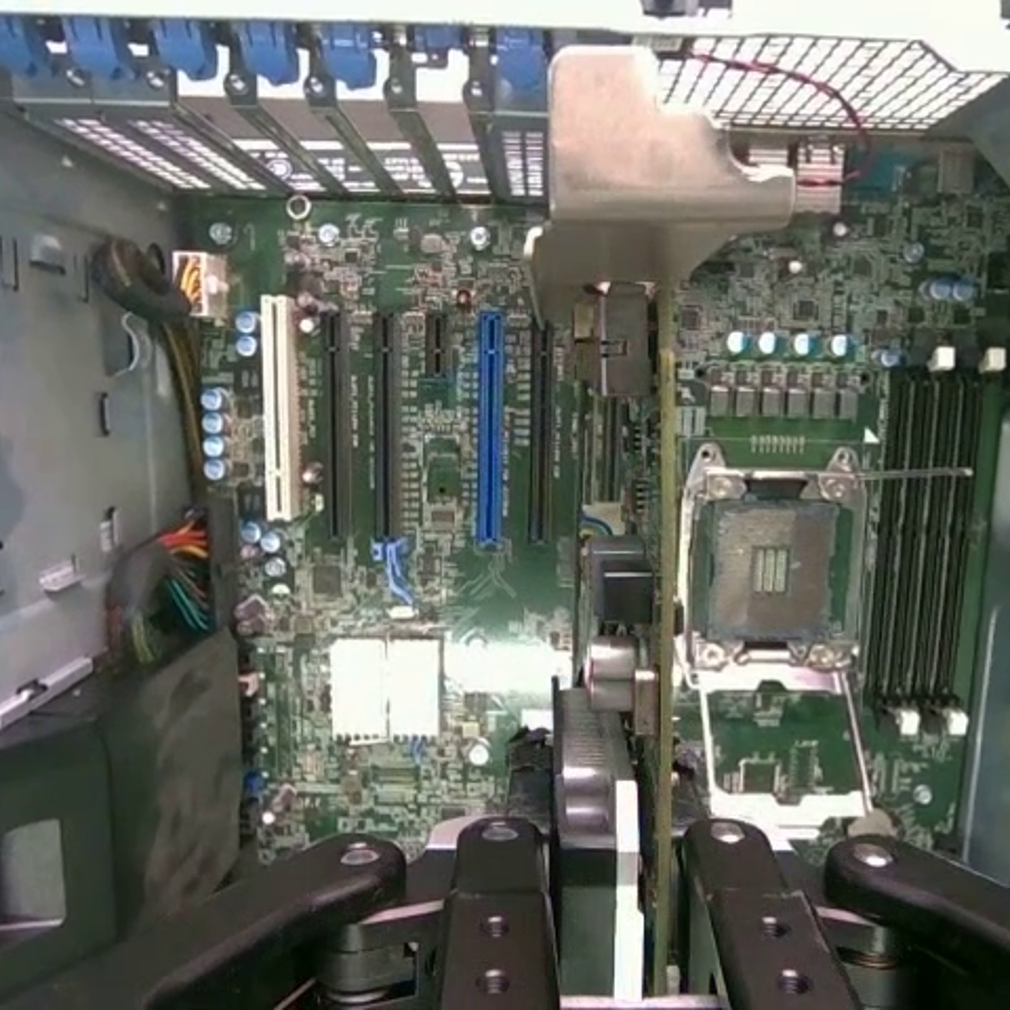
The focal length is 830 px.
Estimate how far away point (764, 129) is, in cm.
28.3
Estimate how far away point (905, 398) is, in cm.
32.9
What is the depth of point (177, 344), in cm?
31.2
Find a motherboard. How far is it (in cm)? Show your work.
Pixel: (417, 453)
Edges: (243, 523), (987, 506)
Apparent size = sqrt((987 - 243)^2 + (523 - 506)^2) = 744 px
Real size ≈ 30.3 cm
Distance = focal length * real size / apparent size = 830 * 30.3 / 744 = 33.8 cm
